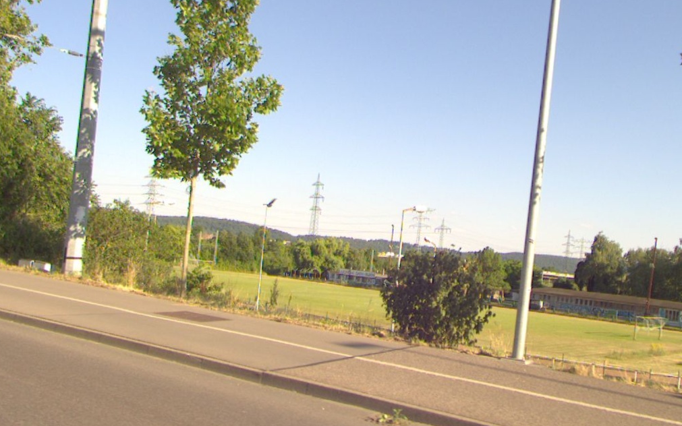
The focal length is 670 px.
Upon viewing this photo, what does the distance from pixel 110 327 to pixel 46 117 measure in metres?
23.8

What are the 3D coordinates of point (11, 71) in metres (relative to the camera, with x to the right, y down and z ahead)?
(-14.56, -5.94, 31.71)

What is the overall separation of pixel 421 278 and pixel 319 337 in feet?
8.48

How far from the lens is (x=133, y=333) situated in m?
10.2

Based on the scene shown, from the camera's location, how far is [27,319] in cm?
1074

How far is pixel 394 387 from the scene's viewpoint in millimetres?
7996

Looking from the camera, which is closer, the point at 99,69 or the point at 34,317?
the point at 34,317

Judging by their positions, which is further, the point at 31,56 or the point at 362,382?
the point at 31,56

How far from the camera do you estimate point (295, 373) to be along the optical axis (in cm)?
822

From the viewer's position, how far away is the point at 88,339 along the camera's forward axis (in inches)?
391

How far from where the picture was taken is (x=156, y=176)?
16215mm

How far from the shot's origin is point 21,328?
33.9 feet

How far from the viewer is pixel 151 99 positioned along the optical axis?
15.5m

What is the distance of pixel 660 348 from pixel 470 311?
196ft

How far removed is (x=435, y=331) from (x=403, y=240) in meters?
11.1

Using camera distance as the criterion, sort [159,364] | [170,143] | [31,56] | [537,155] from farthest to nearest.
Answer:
[31,56]
[170,143]
[537,155]
[159,364]

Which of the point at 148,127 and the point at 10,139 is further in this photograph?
the point at 10,139

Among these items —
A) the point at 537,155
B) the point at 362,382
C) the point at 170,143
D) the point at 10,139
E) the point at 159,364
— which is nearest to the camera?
the point at 362,382

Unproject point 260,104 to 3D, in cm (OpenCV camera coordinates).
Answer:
(-196, -260, 1722)

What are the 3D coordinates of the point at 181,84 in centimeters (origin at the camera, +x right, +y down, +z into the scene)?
(-403, -312, 1777)

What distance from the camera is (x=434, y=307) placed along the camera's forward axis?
1210 cm

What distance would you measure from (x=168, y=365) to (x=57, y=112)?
87.1ft

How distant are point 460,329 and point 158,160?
8.31m
